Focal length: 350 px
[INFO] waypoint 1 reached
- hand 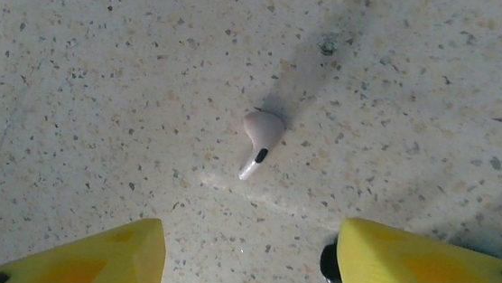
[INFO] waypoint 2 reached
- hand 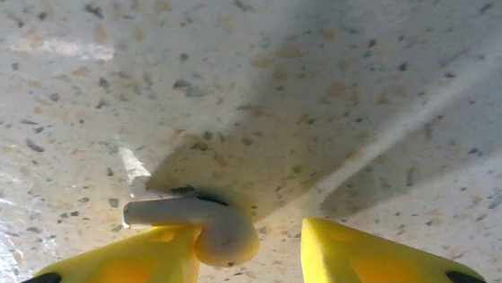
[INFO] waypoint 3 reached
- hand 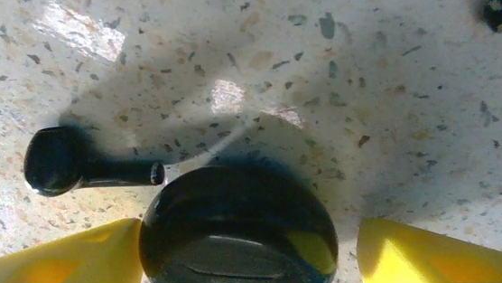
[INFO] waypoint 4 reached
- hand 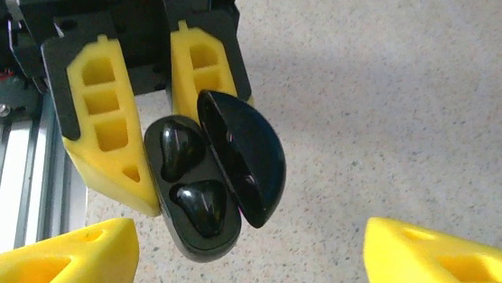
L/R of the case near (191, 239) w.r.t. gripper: left
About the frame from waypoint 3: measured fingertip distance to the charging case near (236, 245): 2.1 cm
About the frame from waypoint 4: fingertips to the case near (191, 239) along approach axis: 0.7 cm
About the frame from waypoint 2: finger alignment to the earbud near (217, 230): left: 0.8 cm, up: 0.8 cm
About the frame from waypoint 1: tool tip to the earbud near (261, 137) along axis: 5.7 cm
